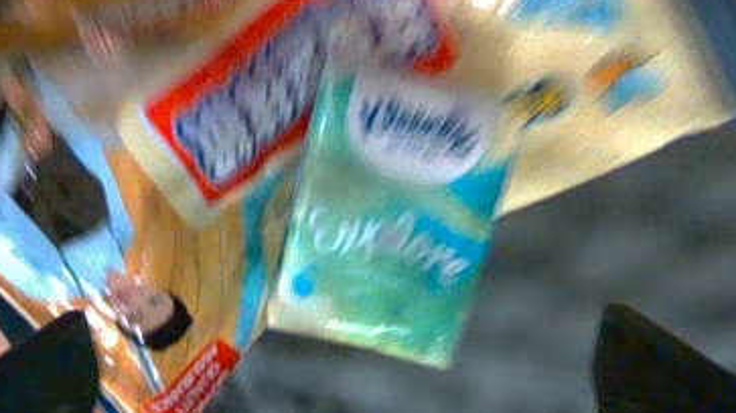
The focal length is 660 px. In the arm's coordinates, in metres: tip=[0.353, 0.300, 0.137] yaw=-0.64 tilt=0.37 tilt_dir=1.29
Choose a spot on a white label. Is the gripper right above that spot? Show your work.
White label: at (418, 130)
Where the gripper would land: (385, 215)
Offset right in the image ≈ 0.007 m
Offset up in the image ≈ 0.022 m
Image right, in the arm's axes = (cos(yaw), sin(yaw)) = (cos(-0.64), sin(-0.64)) = (0.802, -0.597)
Image up, in the arm's axes = (-sin(yaw), cos(yaw)) = (0.597, 0.802)
Move = offset right · image right + offset up · image up = 0.007 · (0.802, -0.597) + 0.022 · (0.597, 0.802) = (0.019, 0.013) m
Goal = tip + move = (0.353, 0.300) + (0.019, 0.013) = (0.372, 0.313) m
Length of the move = √(0.019² + 0.013²) = 0.023 m
Lined up (within 0.02 m)? 0.023 ≥ 0.02, so no
